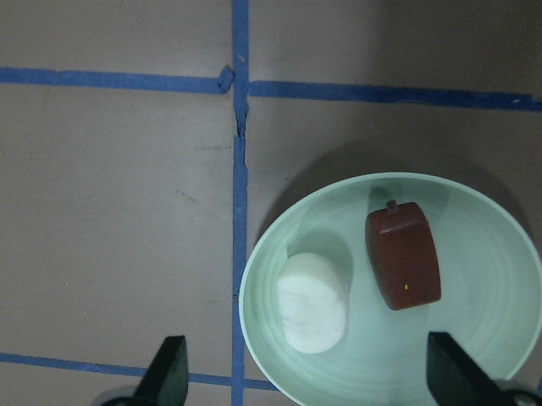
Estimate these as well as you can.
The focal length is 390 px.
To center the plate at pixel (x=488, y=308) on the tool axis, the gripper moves 0.14 m right and 0.03 m down.
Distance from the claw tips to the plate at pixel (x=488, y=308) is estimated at 0.18 m.
